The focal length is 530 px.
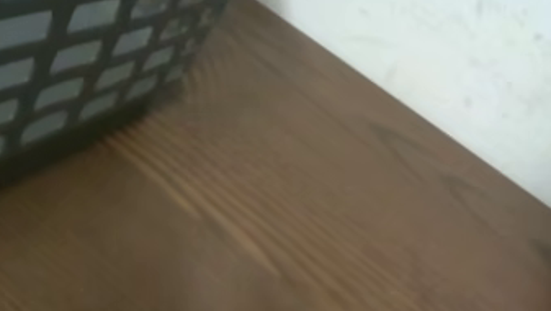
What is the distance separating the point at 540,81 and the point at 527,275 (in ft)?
0.693

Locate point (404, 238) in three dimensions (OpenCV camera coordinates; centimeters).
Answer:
(10.2, 6.5, 41.2)

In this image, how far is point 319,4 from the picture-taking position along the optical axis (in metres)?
0.605

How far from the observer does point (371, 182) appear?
45.1cm

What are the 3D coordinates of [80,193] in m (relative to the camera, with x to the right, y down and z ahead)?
(-0.108, 0.022, 0.300)

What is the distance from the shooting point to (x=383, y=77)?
60.9 centimetres

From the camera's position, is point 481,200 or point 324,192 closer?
point 324,192

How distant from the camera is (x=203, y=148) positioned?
379 millimetres

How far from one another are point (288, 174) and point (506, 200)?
0.274 metres

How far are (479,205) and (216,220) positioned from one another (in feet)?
0.976

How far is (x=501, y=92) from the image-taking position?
564 millimetres

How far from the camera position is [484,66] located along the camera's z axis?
1.837 feet

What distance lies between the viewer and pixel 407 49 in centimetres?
58.5

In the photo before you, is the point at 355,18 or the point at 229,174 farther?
the point at 355,18

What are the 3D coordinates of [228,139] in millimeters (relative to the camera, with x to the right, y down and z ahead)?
(-35, -11, 399)

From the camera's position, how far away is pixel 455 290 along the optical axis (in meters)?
0.394

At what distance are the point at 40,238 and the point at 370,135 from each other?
1.074 feet

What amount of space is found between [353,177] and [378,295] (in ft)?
0.387

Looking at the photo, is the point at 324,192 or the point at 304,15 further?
the point at 304,15

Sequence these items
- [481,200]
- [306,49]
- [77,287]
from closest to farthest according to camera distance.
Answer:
[77,287] < [481,200] < [306,49]

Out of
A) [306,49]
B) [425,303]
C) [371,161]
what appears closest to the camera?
[425,303]

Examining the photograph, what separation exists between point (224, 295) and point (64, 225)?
9.2cm

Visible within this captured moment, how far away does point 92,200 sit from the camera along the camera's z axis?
299mm
